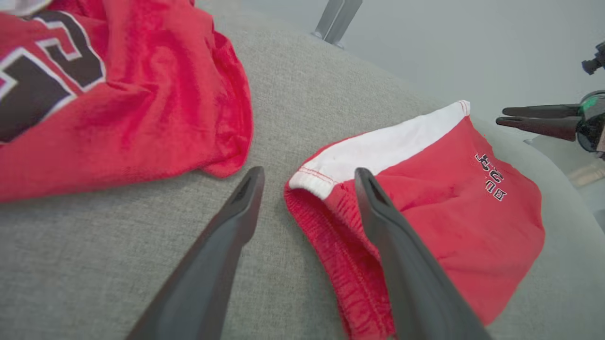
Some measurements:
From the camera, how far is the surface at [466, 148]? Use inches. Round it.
10
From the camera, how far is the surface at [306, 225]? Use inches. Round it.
5
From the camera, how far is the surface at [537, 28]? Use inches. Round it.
23
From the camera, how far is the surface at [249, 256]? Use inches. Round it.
5
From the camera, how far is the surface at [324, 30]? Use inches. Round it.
24
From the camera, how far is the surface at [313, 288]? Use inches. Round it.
5
